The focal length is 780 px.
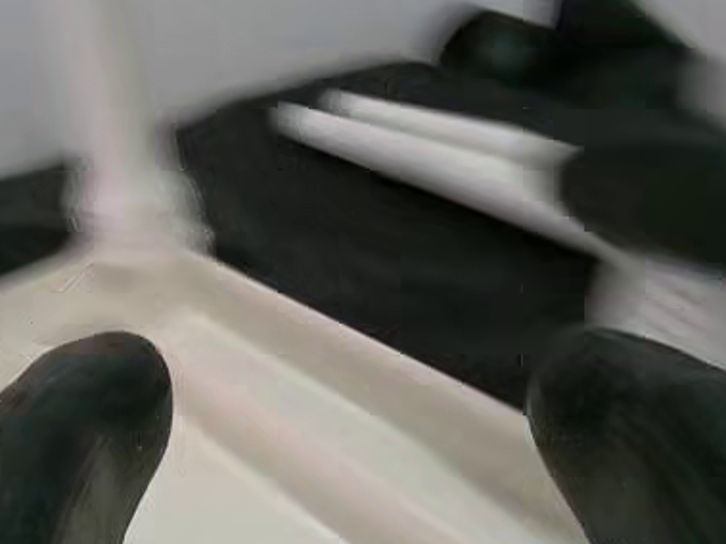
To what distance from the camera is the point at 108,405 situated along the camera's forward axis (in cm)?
7.8

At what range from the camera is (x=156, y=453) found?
0.310 feet

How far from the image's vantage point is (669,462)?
0.241 ft

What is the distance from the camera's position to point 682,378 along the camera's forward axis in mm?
78

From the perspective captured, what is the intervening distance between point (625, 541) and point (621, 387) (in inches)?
0.61

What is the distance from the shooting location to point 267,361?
0.34m

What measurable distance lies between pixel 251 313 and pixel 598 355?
0.883 ft

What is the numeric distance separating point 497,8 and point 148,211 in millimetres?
589

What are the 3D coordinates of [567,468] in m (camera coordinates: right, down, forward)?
(0.024, 0.024, 0.094)

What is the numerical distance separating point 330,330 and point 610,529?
0.24m

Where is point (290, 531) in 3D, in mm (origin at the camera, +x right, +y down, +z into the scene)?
(-26, 92, 269)

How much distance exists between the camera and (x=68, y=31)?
31.1 cm

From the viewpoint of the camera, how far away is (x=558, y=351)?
3.94 inches

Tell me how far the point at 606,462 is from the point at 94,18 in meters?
0.29

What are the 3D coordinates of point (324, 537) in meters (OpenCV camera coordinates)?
(-0.013, 0.092, 0.265)

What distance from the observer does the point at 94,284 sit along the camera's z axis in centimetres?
35.1

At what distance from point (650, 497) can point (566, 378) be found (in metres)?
0.02

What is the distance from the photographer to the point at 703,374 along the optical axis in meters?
0.08
